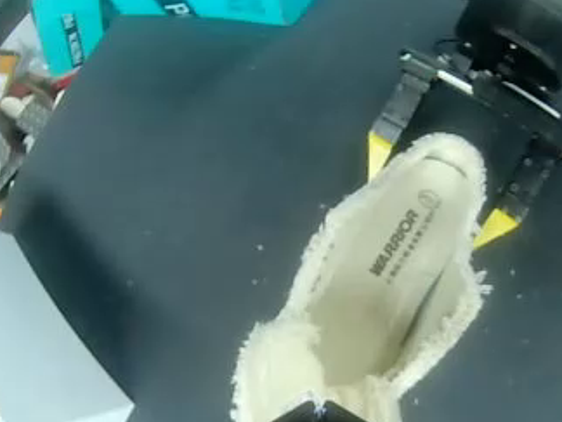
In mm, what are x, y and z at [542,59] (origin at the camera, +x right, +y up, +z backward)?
(133, 88, -147)

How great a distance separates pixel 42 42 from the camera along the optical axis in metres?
1.193

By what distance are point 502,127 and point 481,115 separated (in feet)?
0.068

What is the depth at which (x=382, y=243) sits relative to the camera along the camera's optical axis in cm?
24.2

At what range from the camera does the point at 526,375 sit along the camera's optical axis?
0.675 feet

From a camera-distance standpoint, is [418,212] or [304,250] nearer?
[418,212]

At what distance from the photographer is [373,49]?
0.317 meters

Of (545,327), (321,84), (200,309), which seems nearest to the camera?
(545,327)

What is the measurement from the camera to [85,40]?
1.293 metres

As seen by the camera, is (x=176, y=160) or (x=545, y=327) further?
(x=176, y=160)

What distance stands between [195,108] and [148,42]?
0.148 m

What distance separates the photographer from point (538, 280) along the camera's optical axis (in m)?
0.224

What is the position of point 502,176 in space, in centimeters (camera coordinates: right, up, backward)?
(17.4, 3.4, -25.4)

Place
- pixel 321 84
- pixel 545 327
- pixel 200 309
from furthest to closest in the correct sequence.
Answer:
pixel 321 84, pixel 200 309, pixel 545 327

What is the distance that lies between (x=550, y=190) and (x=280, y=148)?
0.753ft

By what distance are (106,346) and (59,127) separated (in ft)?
0.938

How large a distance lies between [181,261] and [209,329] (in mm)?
63

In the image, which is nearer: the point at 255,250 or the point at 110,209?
the point at 255,250

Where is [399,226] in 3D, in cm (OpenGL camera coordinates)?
(8.1, -0.9, -24.2)

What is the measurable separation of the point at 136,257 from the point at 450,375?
281 millimetres

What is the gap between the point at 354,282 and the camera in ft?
0.784

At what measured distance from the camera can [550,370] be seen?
20.1cm

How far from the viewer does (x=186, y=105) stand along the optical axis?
0.351 m
